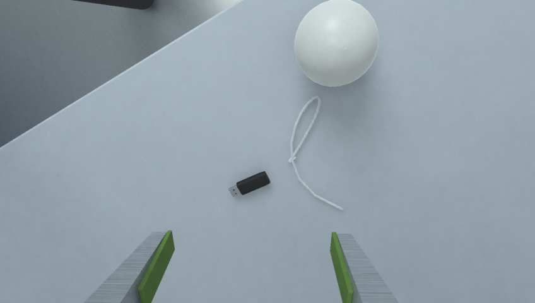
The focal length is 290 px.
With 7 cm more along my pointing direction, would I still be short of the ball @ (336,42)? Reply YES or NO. YES
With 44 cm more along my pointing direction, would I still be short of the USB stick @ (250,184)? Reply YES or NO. NO
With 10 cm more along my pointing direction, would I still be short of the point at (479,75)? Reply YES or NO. YES
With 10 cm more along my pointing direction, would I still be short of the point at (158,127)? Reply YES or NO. YES
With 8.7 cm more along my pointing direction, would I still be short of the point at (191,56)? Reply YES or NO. YES
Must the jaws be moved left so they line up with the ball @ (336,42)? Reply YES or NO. NO
